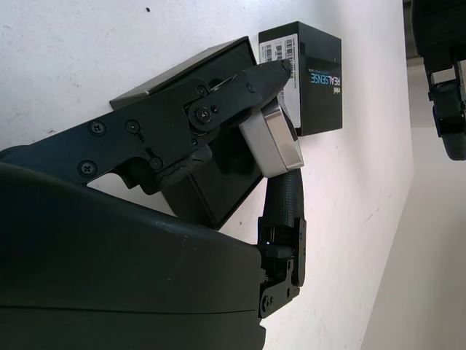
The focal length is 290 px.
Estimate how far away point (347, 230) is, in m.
0.436
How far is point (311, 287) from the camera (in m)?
0.356
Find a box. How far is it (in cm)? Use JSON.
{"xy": [313, 91], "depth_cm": 25.0}
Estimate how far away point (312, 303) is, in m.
0.363
